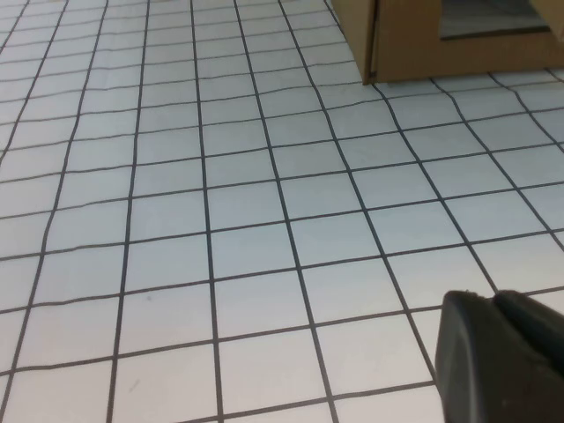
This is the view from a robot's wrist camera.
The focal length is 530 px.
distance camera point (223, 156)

0.36 m.

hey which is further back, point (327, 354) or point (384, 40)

Point (384, 40) is deeper.

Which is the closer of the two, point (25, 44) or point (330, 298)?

That's point (330, 298).

